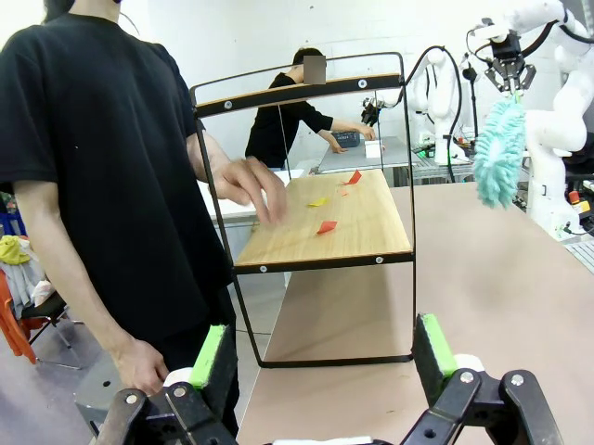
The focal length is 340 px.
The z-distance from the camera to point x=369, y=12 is 2.914 meters.
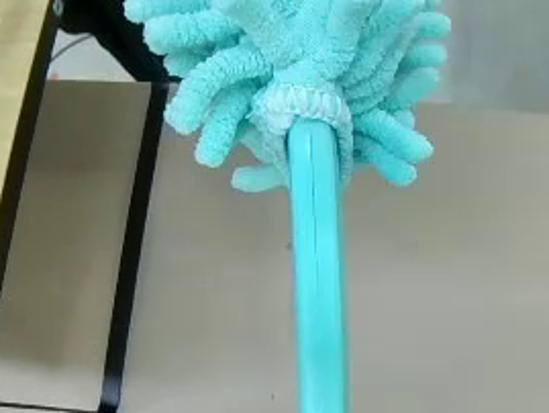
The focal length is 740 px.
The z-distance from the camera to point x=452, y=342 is 0.394 meters.
